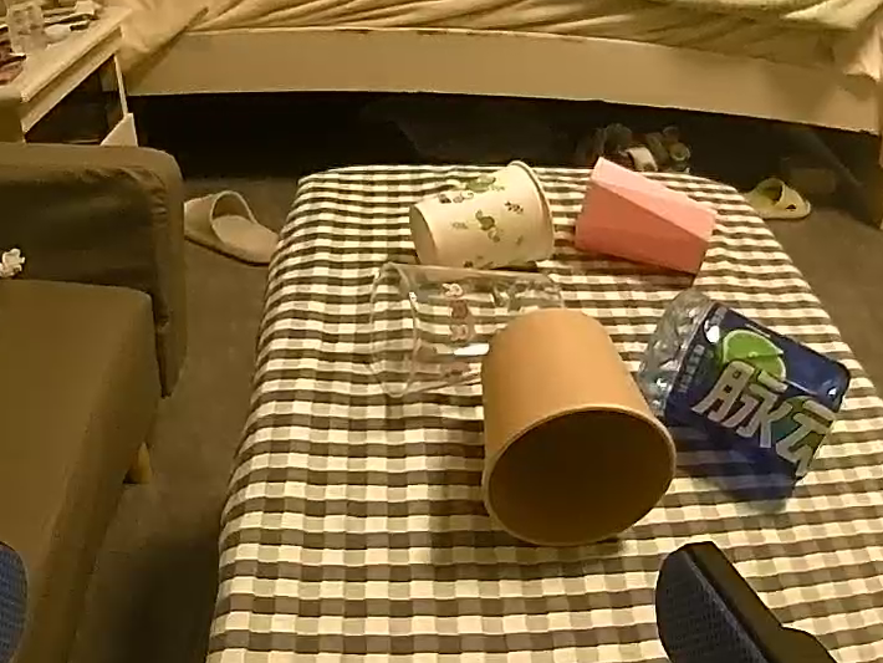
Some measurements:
Is the white patterned cup at <495, 220> over 5 in wide? Return a boolean.
False
Which horizontal direction should the brown paper cup at <578, 462> be moved so that it is in the centre of the image, not off to one side?
left
Image-space vertical direction needed to move the brown paper cup at <578, 462> onto the white patterned cup at <495, 220>: up or down?
up
